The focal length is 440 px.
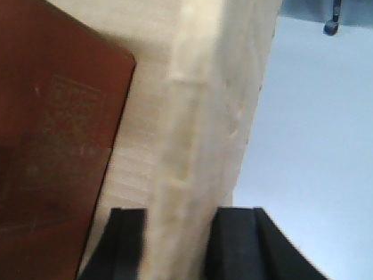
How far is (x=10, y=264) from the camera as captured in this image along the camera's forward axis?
258 mm

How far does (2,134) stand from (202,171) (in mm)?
166

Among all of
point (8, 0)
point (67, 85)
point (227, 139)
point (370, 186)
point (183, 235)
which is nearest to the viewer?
point (183, 235)

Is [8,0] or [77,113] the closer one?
[8,0]

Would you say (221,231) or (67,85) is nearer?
(221,231)

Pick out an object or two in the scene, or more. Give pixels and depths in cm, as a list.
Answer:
- red-brown sheet (0, 126): 21.8 cm

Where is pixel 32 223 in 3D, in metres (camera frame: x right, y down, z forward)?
(-0.091, 0.049, 0.264)

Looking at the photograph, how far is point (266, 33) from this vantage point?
164 millimetres

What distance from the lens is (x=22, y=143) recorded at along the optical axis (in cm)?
24.0

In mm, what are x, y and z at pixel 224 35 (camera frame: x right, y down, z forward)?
(7, -19, 80)

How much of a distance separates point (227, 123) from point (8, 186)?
166 millimetres

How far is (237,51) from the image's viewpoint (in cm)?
10.3

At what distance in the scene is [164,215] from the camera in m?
0.08

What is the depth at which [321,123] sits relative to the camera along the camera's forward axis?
107.4cm

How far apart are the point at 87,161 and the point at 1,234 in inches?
2.50

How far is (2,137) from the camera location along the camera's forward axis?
0.731 feet

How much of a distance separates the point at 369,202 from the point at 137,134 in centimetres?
92.6

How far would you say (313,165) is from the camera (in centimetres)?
106.6
